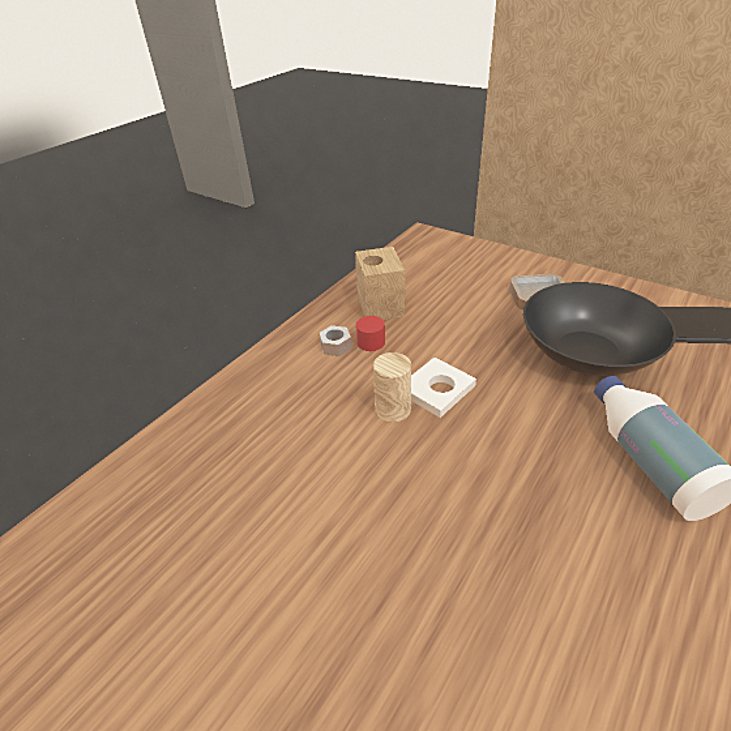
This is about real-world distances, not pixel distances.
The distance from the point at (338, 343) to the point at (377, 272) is 11.3cm.
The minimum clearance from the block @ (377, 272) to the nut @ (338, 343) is 4.5cm.
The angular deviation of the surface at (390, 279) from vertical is 1 degree.
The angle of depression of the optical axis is 41 degrees.
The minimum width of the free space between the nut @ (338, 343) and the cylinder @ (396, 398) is 10.1cm.
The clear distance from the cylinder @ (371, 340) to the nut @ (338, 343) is 1.0cm.
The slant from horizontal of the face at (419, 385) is 0 degrees.
